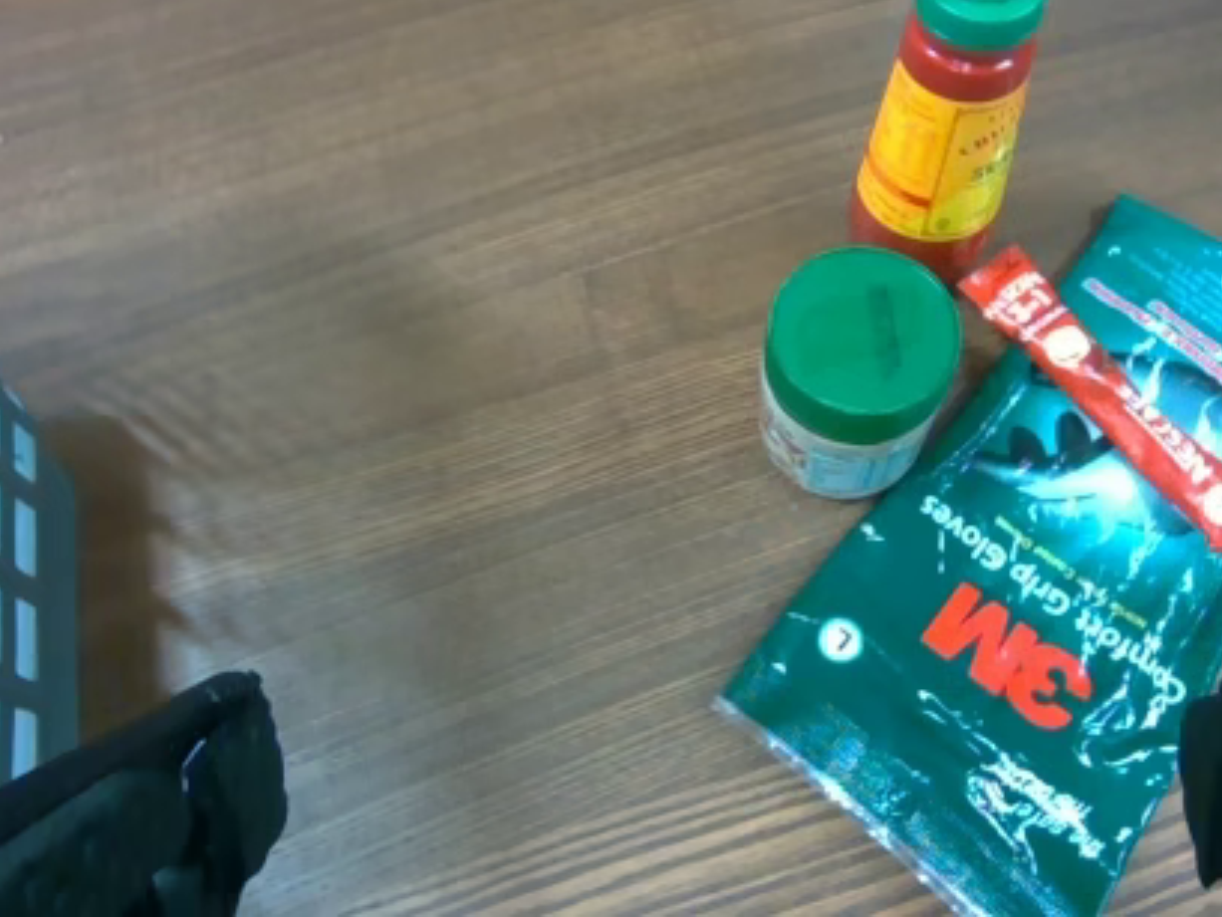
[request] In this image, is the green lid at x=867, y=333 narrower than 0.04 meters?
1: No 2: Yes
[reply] 1
